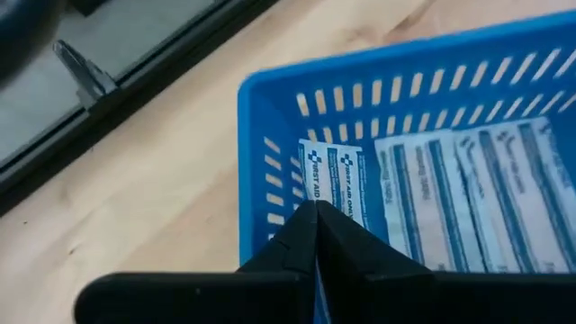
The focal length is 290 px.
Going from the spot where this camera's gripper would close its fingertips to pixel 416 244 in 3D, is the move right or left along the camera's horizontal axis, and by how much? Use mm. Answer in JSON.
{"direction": "right", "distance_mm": 46}

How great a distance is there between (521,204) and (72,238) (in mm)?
242

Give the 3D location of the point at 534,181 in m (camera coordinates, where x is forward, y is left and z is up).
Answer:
(0.127, -0.108, -0.007)

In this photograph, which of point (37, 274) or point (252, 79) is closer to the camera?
point (252, 79)

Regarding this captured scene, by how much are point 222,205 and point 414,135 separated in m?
0.109

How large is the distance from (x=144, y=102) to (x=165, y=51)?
41 millimetres

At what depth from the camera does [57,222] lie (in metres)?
0.186

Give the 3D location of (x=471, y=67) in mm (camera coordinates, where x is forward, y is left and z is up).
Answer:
(106, -67, 36)

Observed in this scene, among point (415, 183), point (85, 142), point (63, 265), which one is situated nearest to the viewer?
point (415, 183)

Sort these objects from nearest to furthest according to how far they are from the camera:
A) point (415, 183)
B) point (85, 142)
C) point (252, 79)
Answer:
point (252, 79) → point (415, 183) → point (85, 142)

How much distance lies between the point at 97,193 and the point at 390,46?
193mm

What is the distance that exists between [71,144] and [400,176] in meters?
0.210

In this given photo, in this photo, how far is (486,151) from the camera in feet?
0.448

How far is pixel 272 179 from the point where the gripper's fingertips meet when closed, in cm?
2.3

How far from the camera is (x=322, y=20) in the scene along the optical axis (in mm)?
214

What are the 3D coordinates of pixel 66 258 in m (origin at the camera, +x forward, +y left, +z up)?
(0.172, 0.133, -0.056)

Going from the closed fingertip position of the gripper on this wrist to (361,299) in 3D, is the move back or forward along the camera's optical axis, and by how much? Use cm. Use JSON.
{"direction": "back", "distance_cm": 5.1}

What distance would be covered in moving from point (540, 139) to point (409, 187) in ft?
0.205

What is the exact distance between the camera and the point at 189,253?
0.509 feet

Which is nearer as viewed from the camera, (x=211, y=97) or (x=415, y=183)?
(x=415, y=183)

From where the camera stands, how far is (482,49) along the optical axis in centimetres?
10.0

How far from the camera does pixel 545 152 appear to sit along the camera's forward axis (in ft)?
0.428

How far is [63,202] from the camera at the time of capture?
0.192 metres

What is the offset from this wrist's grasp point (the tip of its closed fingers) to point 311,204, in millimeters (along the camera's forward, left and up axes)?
(-8, 2, 5)

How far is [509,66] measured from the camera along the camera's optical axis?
10.7 cm

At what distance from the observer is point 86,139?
0.647 ft

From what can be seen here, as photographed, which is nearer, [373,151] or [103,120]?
[373,151]
